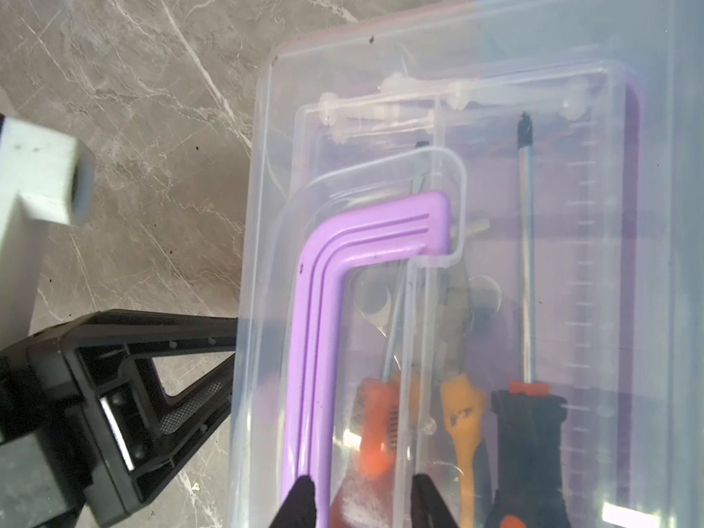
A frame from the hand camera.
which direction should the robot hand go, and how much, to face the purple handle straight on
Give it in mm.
Move 13 millimetres right and 55 millimetres up.
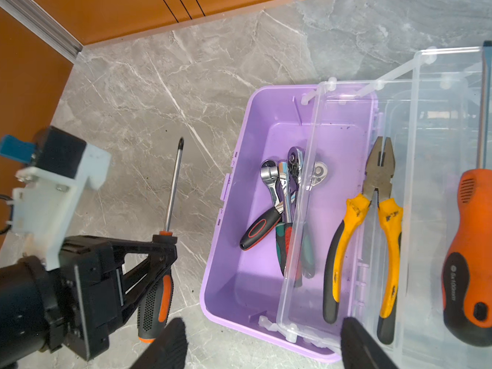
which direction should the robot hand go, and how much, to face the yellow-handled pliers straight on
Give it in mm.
Move 113 millimetres right and 6 millimetres up.
